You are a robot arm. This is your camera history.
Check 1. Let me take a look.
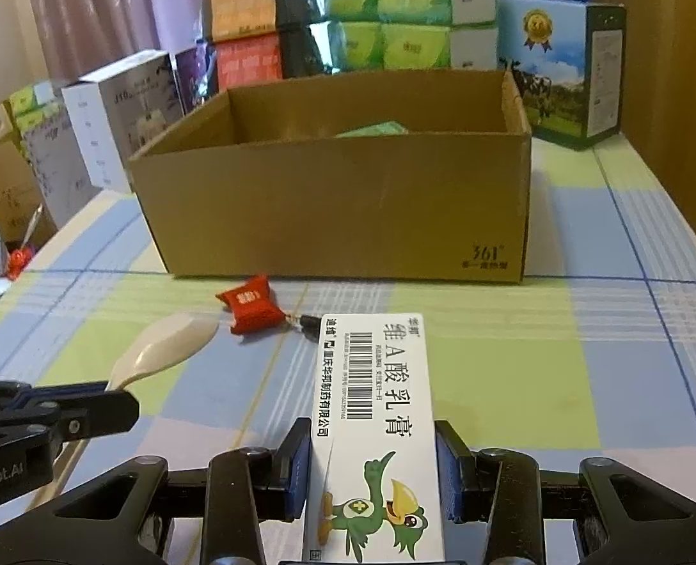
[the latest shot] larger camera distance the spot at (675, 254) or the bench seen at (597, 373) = The spot at (675, 254)
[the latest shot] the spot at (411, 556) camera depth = 102mm
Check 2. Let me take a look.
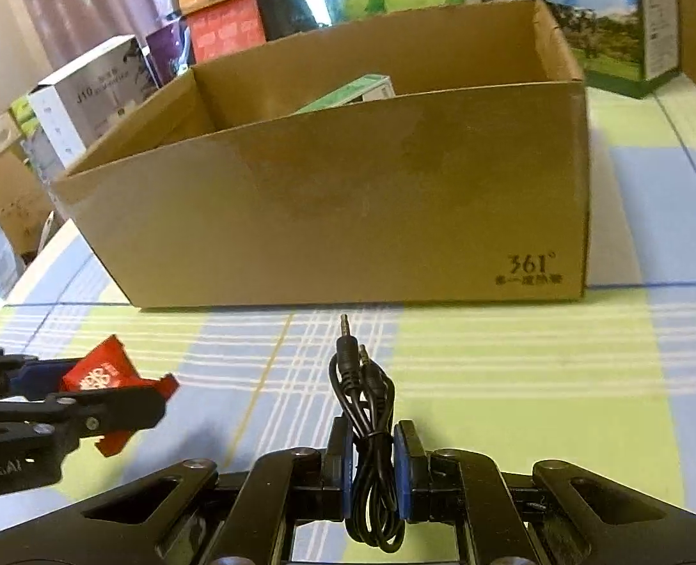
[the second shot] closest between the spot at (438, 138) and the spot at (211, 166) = The spot at (438, 138)
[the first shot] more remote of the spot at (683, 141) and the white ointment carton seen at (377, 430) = The spot at (683, 141)
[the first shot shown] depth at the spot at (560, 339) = 326mm
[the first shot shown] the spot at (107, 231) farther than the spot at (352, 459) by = 460mm
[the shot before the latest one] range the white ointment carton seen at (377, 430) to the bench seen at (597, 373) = 234mm
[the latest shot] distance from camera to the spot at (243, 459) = 241mm
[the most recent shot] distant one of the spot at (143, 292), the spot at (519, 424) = The spot at (143, 292)
